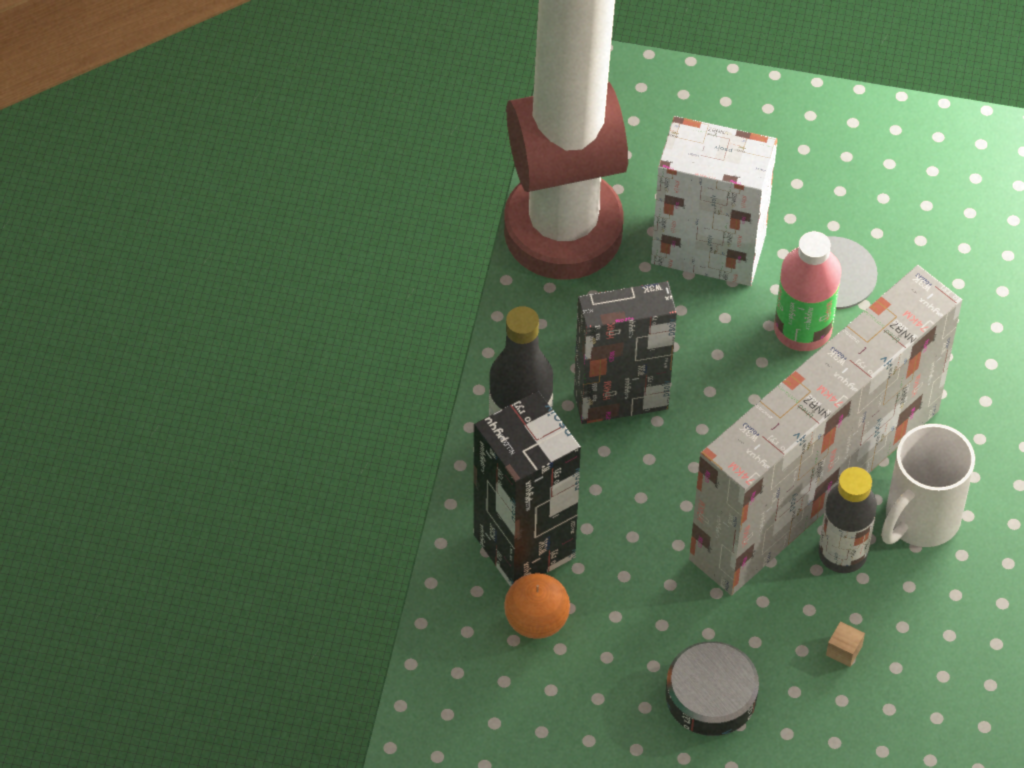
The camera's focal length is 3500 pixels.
* **camera range to the bottle near x=807, y=294:** 11.1 ft
* **line length the box near x=822, y=428 to the mug near x=928, y=486:** 0.4 ft
* **measured depth of the surface at x=614, y=512:** 11.0 ft
* **shallower of the box near x=822, y=428 and the surface at x=378, y=552:** the box near x=822, y=428
* **depth at the surface at x=955, y=514:** 10.9 ft
